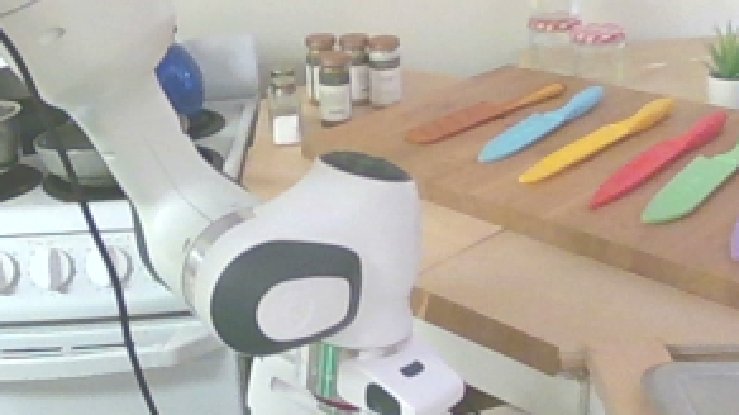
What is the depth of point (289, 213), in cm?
67.3
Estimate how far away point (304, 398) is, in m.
0.800
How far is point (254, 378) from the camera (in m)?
0.838
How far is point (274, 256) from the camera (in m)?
0.648
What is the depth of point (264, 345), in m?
0.661
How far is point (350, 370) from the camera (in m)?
0.721
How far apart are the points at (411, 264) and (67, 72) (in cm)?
29.6
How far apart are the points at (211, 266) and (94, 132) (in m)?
0.122
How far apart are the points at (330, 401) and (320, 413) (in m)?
0.036
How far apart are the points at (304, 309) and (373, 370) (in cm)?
9.0
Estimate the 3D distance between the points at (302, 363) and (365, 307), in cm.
7.7
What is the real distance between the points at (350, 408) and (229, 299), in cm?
16.3
